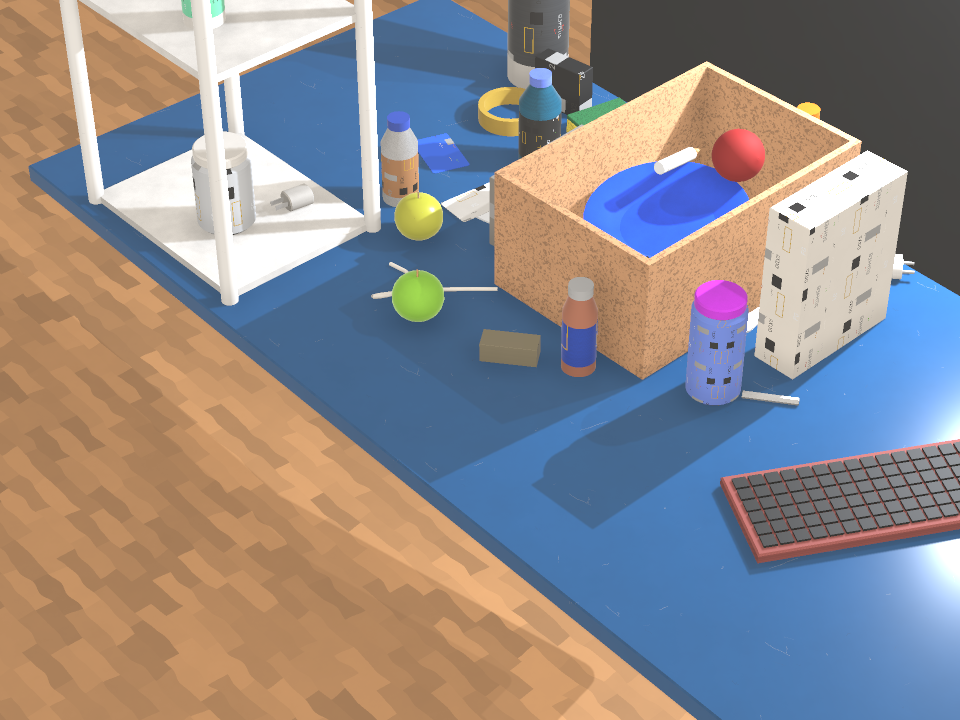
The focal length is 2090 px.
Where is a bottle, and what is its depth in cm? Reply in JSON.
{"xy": [538, 113], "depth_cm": 278.4}
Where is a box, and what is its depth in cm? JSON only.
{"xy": [568, 79], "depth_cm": 292.0}
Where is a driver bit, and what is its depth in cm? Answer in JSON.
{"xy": [770, 398], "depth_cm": 246.6}
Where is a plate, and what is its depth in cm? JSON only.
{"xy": [661, 204], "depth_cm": 264.8}
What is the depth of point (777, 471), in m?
2.350
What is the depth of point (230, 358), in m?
3.834
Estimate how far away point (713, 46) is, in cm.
331.8
